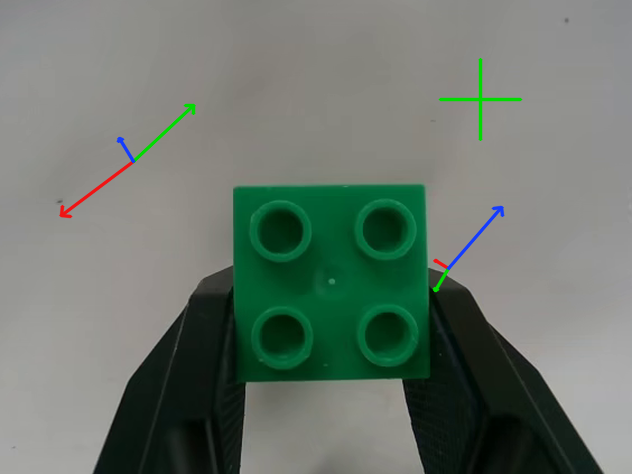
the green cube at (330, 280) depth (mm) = 74
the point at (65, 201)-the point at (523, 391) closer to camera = point at (523, 391)
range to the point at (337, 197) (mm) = 75
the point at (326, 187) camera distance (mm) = 75
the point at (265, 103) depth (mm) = 119
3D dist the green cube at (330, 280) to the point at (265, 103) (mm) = 65
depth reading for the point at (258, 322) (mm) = 72
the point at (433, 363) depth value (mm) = 72
